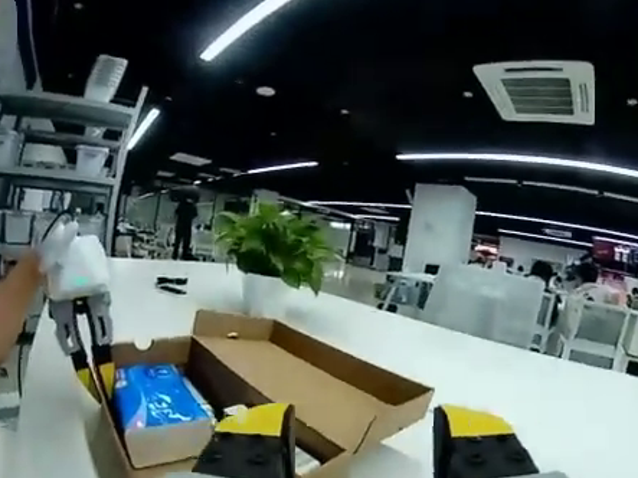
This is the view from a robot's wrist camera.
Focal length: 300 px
From this vantage point, how far off is the white table at (575,438) in centimetres?
=> Somewhere near 27.2 cm.
Quick one: depth of the potted plant at (271,244) in centimetres?
=> Roughly 83.5 cm.
How much more remote from the camera is the spot at (160,141) than the box at (301,395) in centimetres?
=> About 447.5 cm further away.
Identify whichever of the spot at (536,143) and the spot at (257,221) lies farther from the camera.
=> The farther one is the spot at (536,143).
